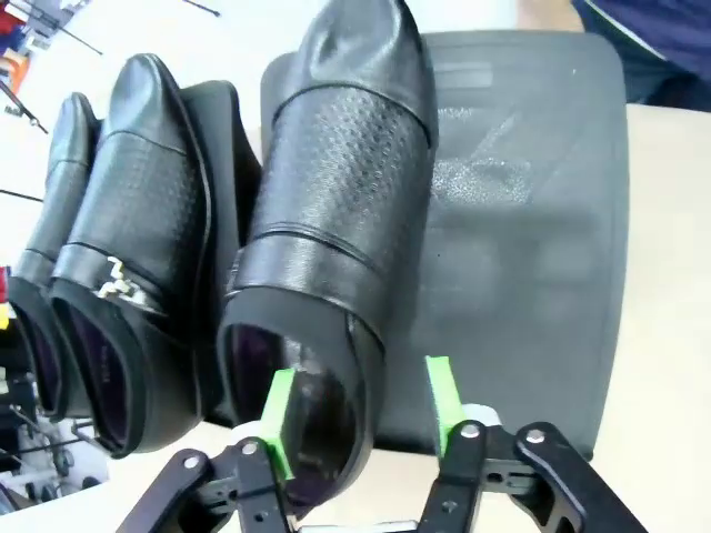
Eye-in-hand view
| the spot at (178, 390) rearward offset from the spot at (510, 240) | 4 cm |
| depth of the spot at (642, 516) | 23 cm |
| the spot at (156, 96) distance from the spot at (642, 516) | 49 cm |
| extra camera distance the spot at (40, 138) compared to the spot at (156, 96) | 166 cm |
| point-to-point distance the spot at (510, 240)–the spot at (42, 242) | 31 cm |
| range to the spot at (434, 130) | 19 cm |
